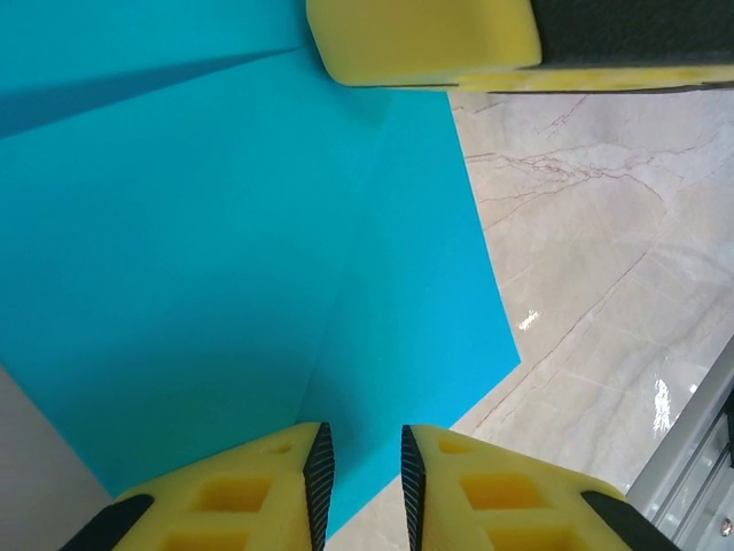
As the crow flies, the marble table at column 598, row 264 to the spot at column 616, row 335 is 3.2 centimeters.
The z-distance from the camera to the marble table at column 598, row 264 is 14.6 centimeters.
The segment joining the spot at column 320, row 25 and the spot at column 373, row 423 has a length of 8.0 centimeters.
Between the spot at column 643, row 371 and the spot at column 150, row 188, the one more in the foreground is the spot at column 150, row 188.
